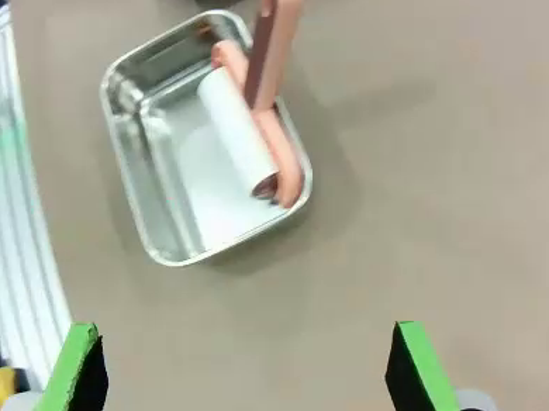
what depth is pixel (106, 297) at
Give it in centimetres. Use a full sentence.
Pixel (106, 297) lies at roughly 41.0 centimetres from the camera.
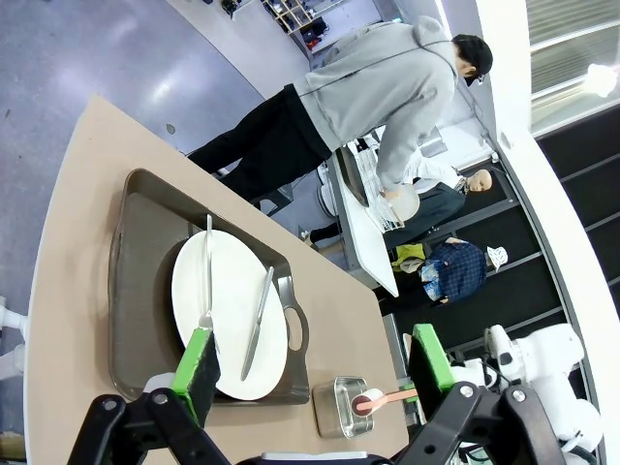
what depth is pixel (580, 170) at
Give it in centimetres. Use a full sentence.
Pixel (580, 170) lies at roughly 344.5 centimetres from the camera.
